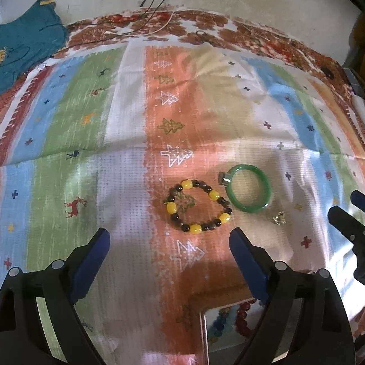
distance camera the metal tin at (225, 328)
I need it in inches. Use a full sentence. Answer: From where the picture was taken, the metal tin at (225, 328) is about 6.1 inches away.
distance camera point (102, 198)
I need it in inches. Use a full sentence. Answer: From where the picture was taken, point (102, 198) is about 7.9 inches away.
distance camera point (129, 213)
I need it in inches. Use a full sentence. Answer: From where the picture was taken, point (129, 213) is about 7.8 inches away.
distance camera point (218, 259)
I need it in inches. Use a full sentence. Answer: From where the picture was taken, point (218, 259) is about 7.7 inches away.
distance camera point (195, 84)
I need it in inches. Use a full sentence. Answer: From where the picture was taken, point (195, 84) is about 12.7 inches away.
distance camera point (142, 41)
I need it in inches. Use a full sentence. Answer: From where the picture was taken, point (142, 41) is about 15.7 inches away.
